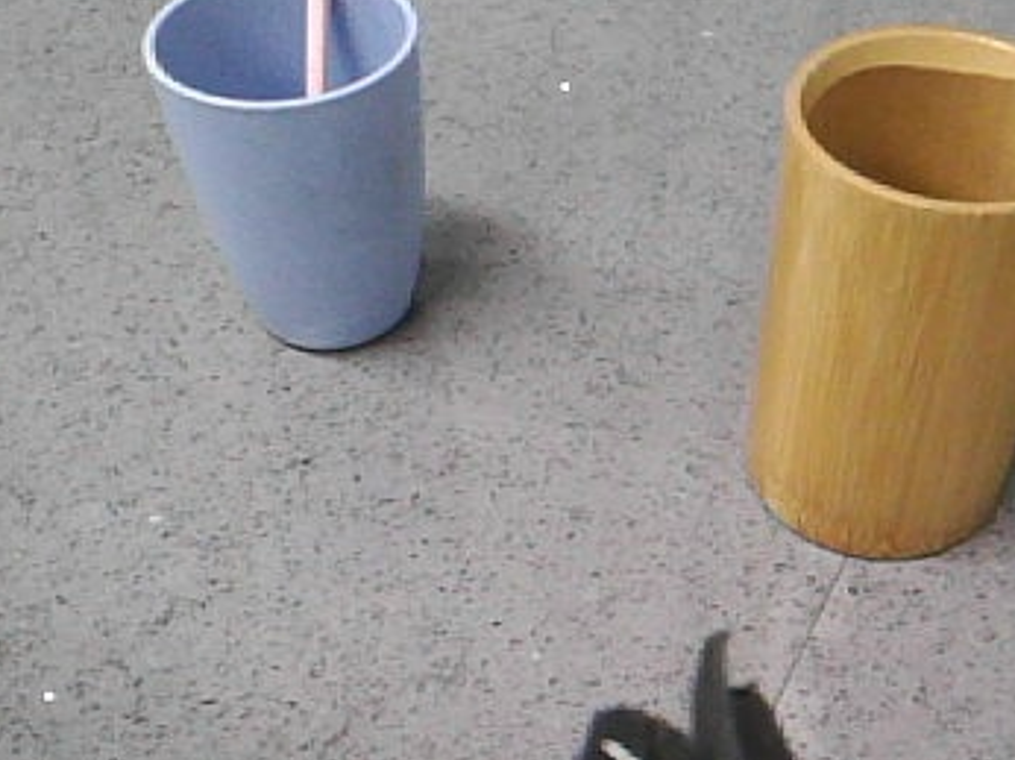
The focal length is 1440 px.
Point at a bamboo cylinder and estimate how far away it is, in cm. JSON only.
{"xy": [948, 156], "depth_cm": 40.8}
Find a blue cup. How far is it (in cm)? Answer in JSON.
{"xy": [309, 180], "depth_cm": 42.0}
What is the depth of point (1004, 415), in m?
0.393
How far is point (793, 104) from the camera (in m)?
0.361
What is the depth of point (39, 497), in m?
0.438
